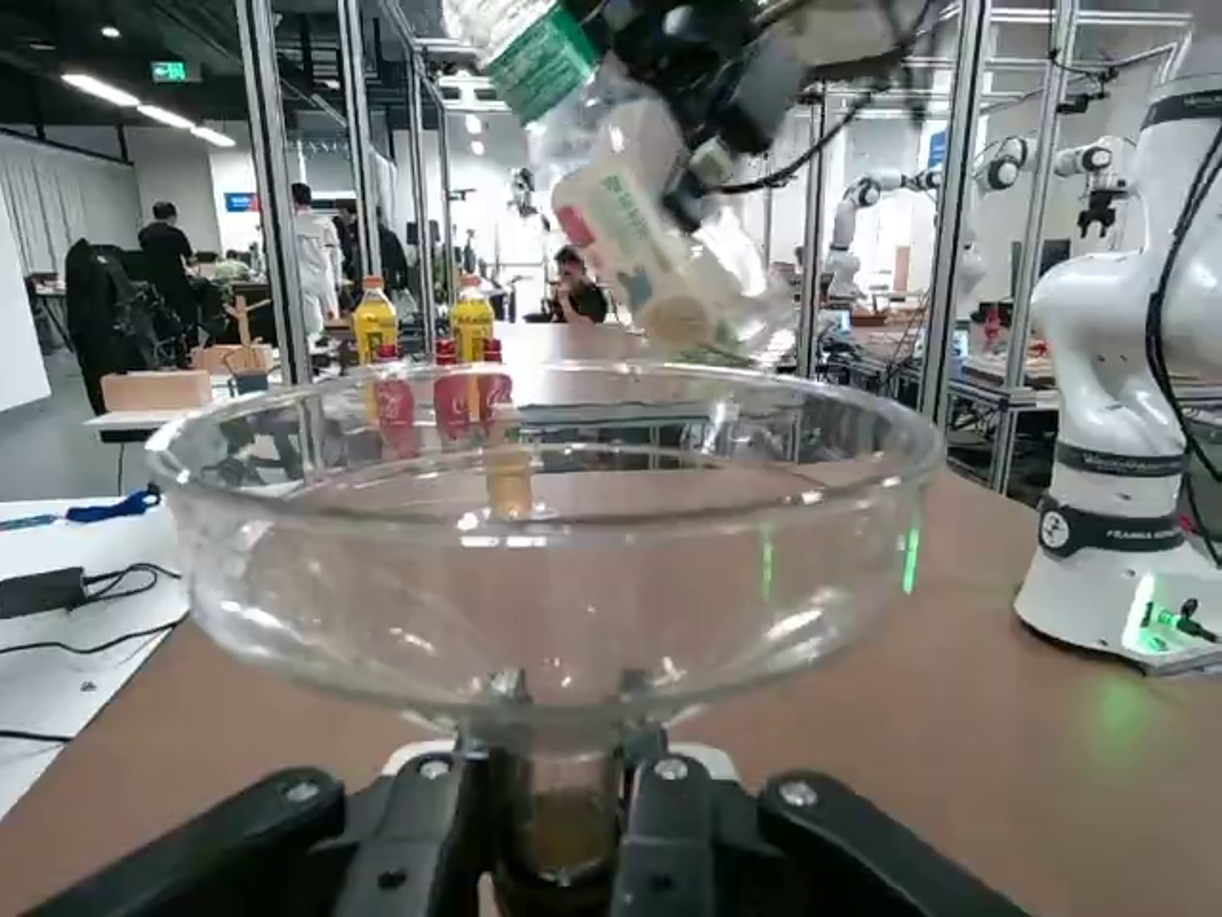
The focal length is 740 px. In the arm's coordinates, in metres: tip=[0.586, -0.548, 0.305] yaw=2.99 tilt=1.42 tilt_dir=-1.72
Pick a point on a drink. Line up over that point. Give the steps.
Drink: pixel (631, 191)
Where the gripper would land: below the image
Gap right in the image ≈ 0.017 m
Gap up in the image ≈ 0.229 m
Image right, in the arm's axes = (cos(yaw), sin(yaw)) = (cos(2.99), sin(2.99)) = (-0.989, 0.151)
Image up, in the arm's axes = (-sin(yaw), cos(yaw)) = (-0.151, -0.989)
Move = gap right × image right + gap up × image up = 0.017 × (-0.989, 0.151) + 0.229 × (-0.151, -0.989) = (-0.051, -0.224) m
Goal = tip + move = (0.586, -0.548) + (-0.051, -0.224) = (0.535, -0.772) m
Length of the move = √((-0.051)² + (-0.224)²) = 0.230 m
Already lined up (within 0.02 m)? 0.230 ≥ 0.02, so no
